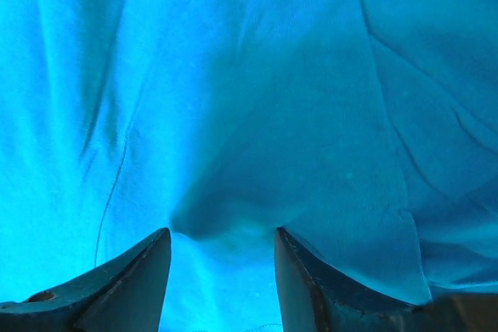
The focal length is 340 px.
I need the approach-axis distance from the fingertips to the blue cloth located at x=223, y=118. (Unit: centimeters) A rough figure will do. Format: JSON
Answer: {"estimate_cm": 2}
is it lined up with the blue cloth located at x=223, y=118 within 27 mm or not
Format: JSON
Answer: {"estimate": false}
